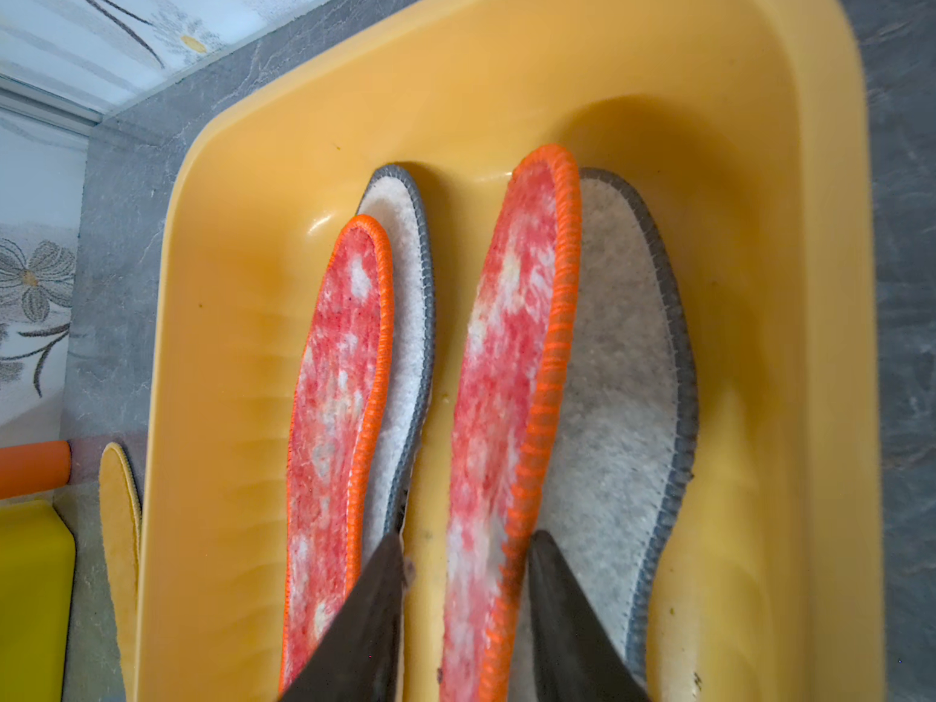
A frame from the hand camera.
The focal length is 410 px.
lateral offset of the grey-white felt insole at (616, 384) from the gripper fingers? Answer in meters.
Right by 0.049 meters
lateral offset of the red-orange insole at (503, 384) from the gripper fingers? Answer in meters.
Right by 0.011 meters
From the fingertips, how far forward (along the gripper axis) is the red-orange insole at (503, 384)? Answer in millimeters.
23 millimeters
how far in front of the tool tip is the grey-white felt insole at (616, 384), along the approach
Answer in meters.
0.046 meters
